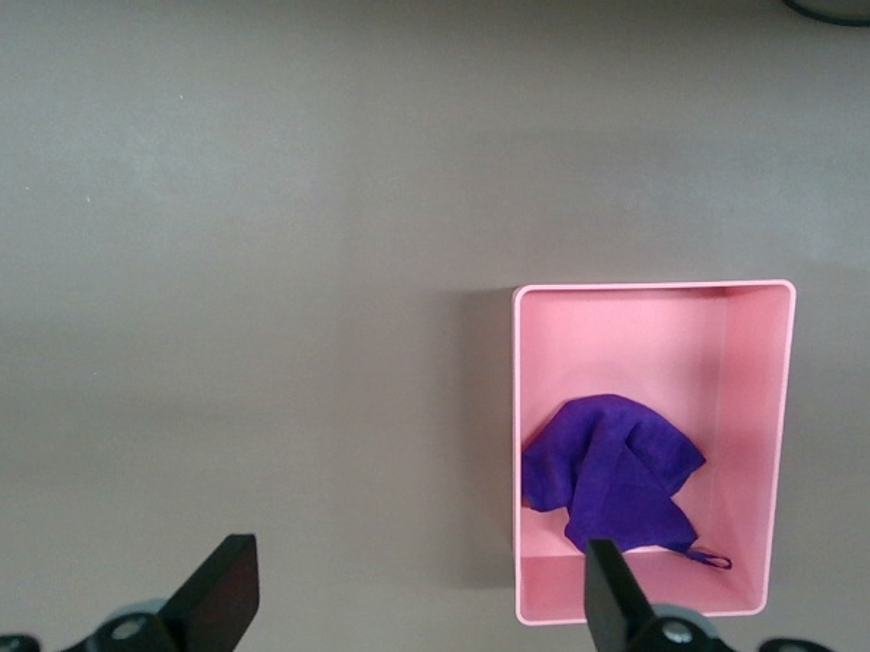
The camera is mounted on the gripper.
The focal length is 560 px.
Sideways move to line up with the purple cloth at (610, 459), please. Give it in centimetres.
Answer:
right: 16.3
